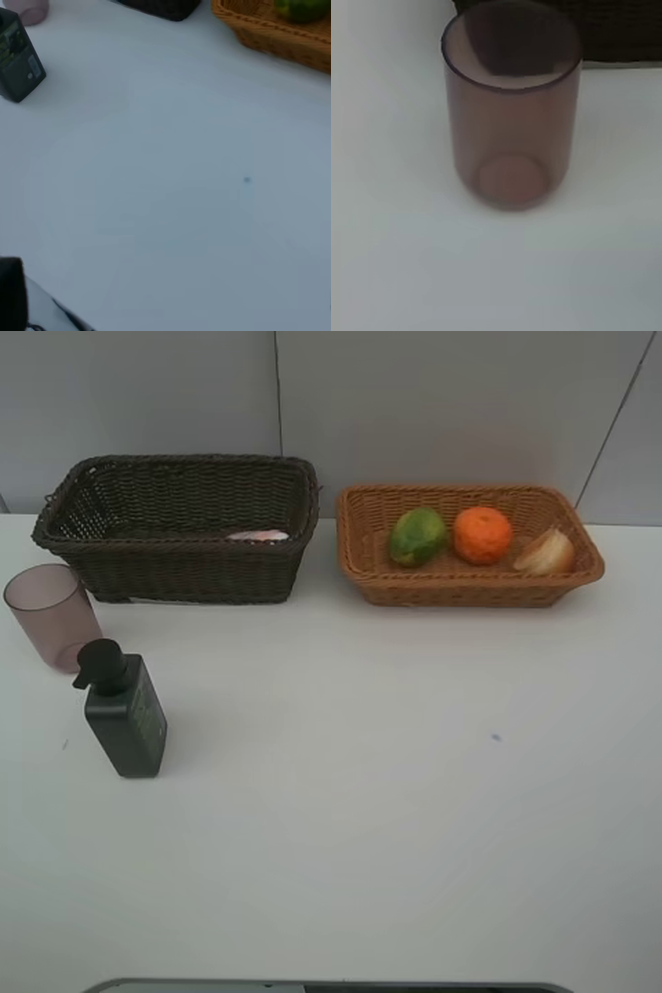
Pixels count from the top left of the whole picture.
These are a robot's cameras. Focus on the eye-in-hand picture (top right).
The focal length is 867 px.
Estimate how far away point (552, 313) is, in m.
0.433
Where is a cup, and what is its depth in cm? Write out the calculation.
Location: (512, 101)
Endpoints: (449, 105), (576, 105)
Apparent size = 576 - 449 = 127 px
Physical size: about 6.3 cm
Distance = focal length * physical size / apparent size = 867 * 6.3 / 127 = 43.0 cm
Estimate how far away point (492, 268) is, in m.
0.448
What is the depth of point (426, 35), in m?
0.563
